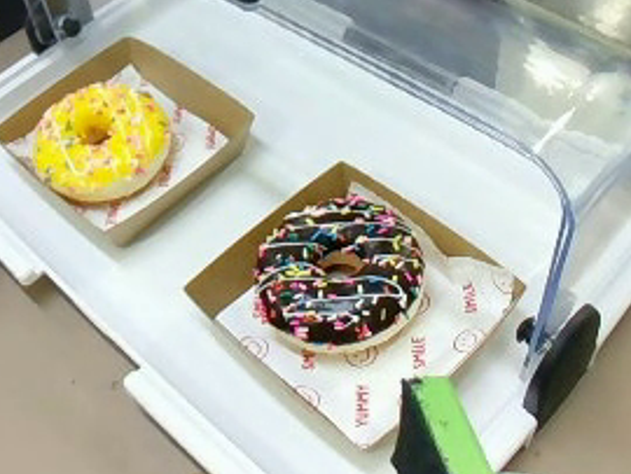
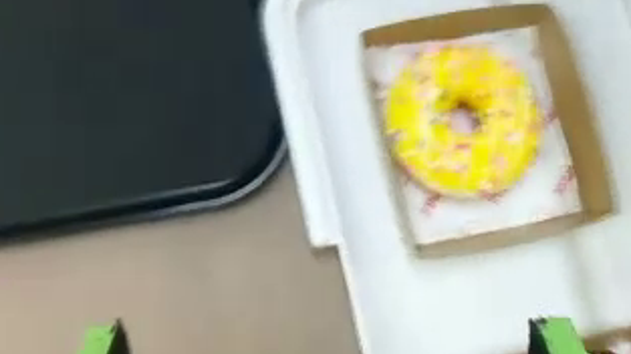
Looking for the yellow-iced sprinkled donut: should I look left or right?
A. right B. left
A.
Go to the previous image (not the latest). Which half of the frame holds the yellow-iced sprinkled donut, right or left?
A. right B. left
B.
